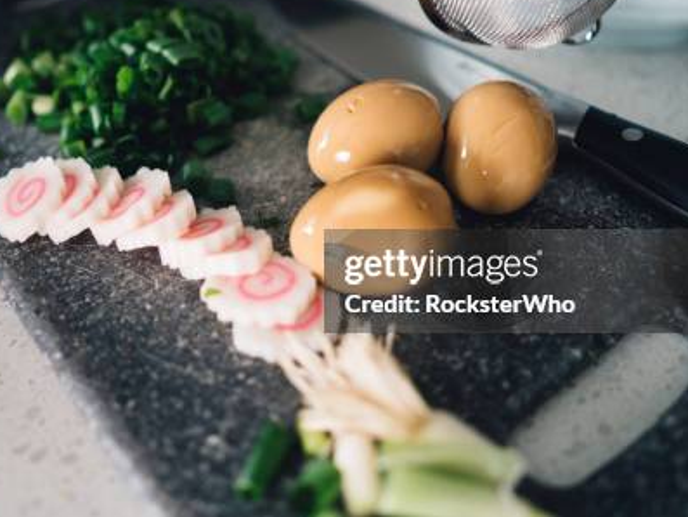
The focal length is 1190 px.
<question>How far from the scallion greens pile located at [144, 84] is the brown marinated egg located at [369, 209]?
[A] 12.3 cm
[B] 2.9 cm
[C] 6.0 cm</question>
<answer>A</answer>
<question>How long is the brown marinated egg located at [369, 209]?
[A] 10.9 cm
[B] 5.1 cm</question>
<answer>B</answer>
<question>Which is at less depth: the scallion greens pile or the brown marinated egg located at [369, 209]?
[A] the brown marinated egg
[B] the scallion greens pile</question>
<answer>A</answer>
